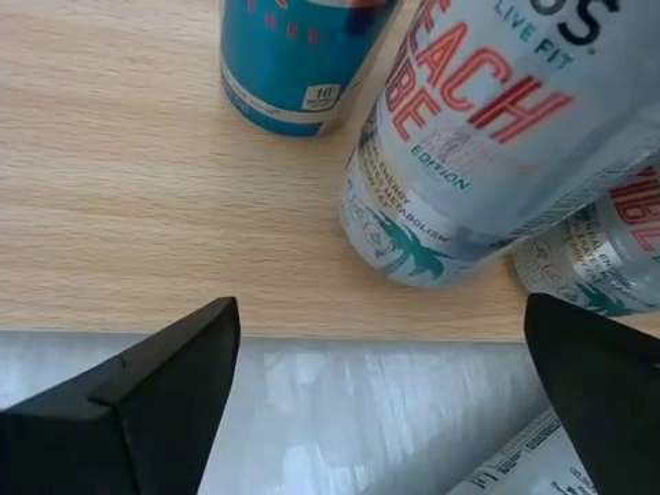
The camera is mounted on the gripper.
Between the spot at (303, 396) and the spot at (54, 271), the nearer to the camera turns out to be the spot at (54, 271).
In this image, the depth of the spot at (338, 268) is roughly 6.2 inches.
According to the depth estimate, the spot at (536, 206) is 3.7 inches from the camera.
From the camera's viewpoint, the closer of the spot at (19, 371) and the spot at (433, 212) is the spot at (433, 212).
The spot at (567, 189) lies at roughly 3.5 inches from the camera.
